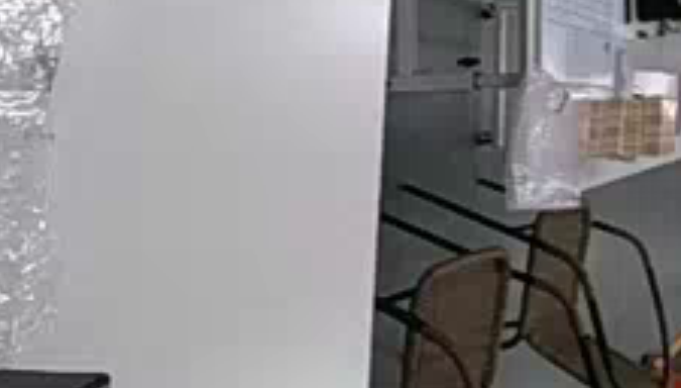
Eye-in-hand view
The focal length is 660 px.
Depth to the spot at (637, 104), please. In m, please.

around 1.105m

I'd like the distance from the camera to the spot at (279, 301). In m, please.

around 0.499m

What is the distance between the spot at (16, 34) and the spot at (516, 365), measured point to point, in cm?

around 289.9cm

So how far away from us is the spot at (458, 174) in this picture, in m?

around 2.257m

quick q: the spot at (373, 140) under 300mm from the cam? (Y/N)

N

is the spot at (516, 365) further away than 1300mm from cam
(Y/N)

Y

